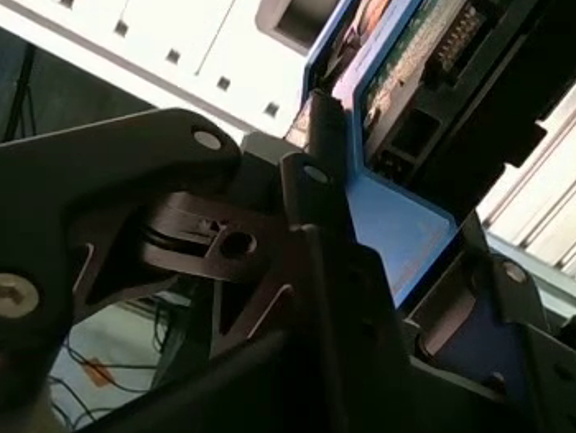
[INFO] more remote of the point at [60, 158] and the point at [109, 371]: the point at [109, 371]
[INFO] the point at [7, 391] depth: 7 cm
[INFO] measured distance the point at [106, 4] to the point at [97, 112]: 97 cm
